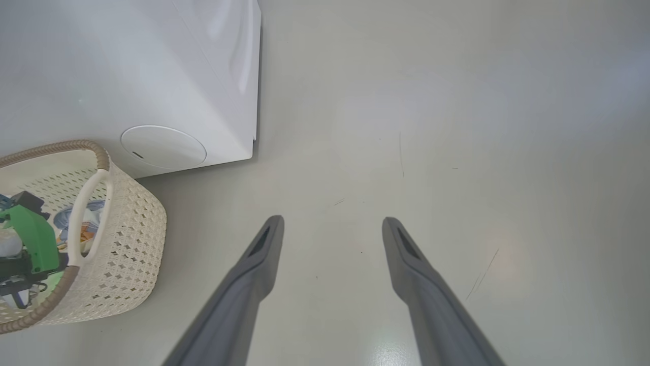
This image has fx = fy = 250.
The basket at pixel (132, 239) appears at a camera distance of 0.311 m.
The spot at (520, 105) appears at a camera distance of 0.402 m.
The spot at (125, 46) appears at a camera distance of 0.230 m.
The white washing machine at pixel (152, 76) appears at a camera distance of 0.260 m.
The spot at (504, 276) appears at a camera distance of 0.288 m.
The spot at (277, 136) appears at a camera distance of 0.453 m.
